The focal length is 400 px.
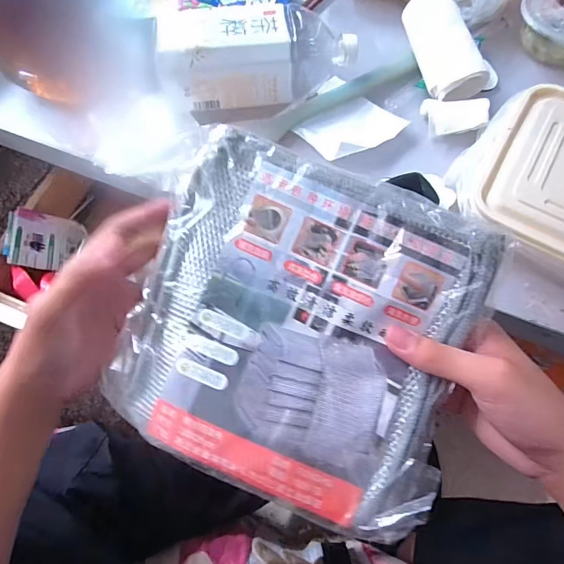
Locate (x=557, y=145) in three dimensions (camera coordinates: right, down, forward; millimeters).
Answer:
(257, -127, 366)

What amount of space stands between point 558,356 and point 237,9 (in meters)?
0.707

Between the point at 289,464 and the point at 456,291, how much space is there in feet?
0.482

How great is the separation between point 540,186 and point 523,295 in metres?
0.098

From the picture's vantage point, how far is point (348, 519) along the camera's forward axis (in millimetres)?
240

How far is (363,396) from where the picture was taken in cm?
25.1

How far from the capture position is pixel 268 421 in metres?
0.244

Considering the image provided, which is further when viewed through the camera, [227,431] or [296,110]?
[296,110]

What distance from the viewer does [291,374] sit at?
25.1 centimetres

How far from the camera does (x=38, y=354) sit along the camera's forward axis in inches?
9.91

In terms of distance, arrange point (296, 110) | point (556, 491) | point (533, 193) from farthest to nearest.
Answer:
point (296, 110) → point (533, 193) → point (556, 491)

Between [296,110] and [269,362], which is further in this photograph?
[296,110]

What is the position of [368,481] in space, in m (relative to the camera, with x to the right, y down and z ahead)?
(0.053, 0.122, 0.244)

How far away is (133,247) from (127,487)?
0.732 ft

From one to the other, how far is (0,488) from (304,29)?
0.449m

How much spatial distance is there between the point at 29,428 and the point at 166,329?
4.41 inches

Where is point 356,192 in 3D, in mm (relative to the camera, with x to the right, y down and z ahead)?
(47, -55, 248)

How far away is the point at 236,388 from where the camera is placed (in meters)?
0.246

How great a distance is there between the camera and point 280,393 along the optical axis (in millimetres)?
247

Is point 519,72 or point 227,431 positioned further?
point 519,72

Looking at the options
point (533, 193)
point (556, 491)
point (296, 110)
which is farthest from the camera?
point (296, 110)

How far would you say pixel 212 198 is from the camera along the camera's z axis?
254 millimetres

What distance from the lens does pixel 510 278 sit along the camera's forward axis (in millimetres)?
353
